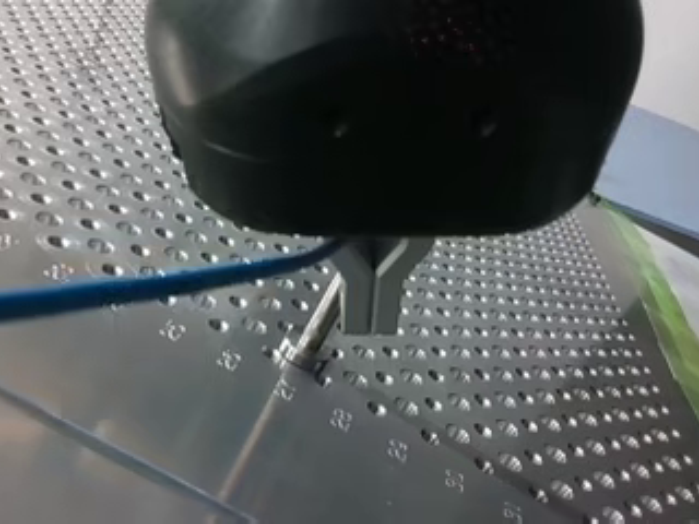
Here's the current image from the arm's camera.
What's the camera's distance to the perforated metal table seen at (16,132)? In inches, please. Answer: approx. 10.8 inches
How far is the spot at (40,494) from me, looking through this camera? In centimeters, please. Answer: approx. 13.7 centimeters
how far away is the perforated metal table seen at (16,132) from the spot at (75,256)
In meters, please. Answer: approx. 0.093 meters
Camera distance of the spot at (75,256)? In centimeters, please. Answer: approx. 21.7 centimeters
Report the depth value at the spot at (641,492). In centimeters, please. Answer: approx. 25.4 centimeters
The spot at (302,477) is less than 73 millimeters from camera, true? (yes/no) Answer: no
